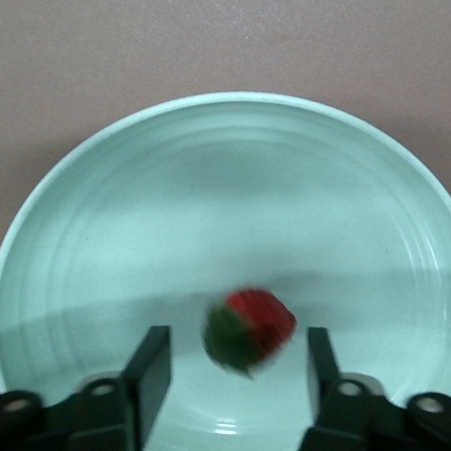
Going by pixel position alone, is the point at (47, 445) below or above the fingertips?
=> Below
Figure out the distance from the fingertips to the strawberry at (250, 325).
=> Around 1.2 cm
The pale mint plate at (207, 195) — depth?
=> Around 18.2 cm
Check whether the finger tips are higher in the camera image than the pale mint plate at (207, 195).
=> No
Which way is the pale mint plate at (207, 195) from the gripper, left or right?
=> Left
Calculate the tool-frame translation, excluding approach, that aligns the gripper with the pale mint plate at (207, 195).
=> 1.3 cm to the left, 5.6 cm up
